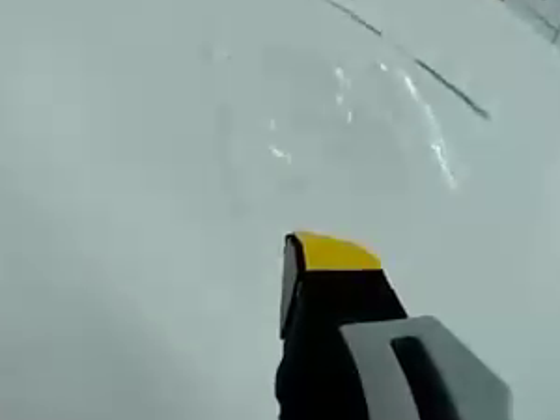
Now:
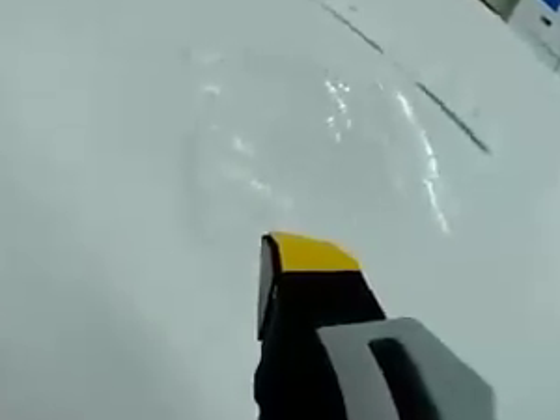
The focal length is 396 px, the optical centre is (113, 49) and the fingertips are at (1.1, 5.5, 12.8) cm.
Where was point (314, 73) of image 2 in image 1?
[321, 62]
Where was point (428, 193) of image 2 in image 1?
[437, 158]
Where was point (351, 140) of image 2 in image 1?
[360, 120]
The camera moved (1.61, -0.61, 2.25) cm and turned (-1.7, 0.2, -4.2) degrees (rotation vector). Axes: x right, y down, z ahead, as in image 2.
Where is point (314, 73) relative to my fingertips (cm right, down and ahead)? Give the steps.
Same point in image 1: (321, 62)
Lens distortion: too large to triangulate
Depth by eye ≈ 31.6 cm
Right of the camera ≈ 17.7 cm
Down from the camera ≈ 2.1 cm
From the fingertips = (right, down, depth) - fingertips = (17.7, 2.1, 31.6) - (1.1, 5.5, 12.8) = (16.6, -3.4, 18.8) cm
If I closed now, would that point be between the fingertips? no
